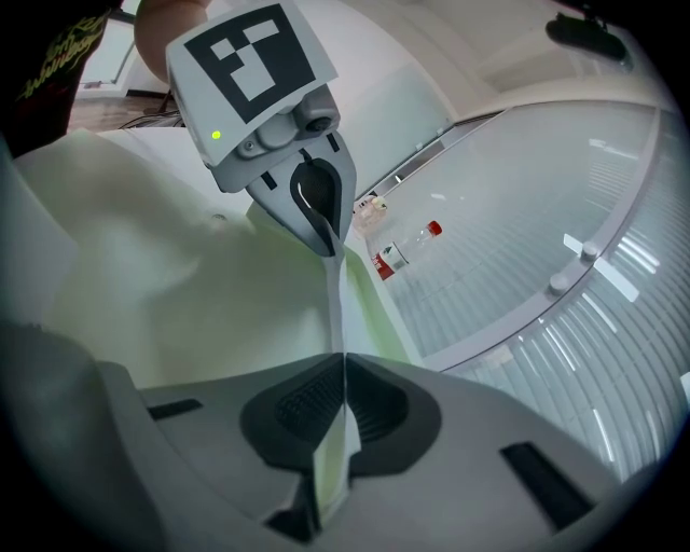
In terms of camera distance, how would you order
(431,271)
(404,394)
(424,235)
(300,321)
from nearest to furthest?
(404,394) < (300,321) < (424,235) < (431,271)

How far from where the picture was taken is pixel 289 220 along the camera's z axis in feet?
0.412

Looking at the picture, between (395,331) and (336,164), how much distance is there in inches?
8.17

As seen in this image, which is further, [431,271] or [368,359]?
[431,271]

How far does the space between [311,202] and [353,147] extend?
176.9cm

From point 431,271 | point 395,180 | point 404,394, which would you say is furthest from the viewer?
point 395,180

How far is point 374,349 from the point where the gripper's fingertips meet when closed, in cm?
15.5

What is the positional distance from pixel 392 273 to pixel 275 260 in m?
0.256

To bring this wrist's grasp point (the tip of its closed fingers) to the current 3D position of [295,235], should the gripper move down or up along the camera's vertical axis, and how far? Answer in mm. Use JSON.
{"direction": "up", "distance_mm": 88}

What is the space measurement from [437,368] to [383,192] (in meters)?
1.824

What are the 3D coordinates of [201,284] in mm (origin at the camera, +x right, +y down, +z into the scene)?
(-126, 8, 115)

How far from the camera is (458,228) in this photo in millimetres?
419

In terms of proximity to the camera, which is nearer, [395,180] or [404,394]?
[404,394]

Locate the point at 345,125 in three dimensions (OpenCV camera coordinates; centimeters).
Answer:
(-0.2, -149.9, 129.5)

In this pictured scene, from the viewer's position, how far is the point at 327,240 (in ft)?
0.509

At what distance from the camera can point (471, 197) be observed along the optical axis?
44.1 centimetres

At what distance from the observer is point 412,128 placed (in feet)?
4.189

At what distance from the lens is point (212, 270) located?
129 millimetres

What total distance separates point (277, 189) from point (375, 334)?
23.1 cm

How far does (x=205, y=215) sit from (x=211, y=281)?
8.8 centimetres

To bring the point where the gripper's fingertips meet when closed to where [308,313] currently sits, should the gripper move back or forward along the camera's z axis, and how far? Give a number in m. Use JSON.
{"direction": "forward", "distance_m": 0.084}

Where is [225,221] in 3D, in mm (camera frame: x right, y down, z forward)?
(-146, -66, 168)

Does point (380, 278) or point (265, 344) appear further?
point (380, 278)

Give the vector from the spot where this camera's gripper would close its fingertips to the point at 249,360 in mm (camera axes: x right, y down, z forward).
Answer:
(-72, 17, 7)

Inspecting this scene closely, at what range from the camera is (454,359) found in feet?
0.706

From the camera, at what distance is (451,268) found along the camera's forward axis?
1.196 ft

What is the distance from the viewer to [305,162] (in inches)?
4.39
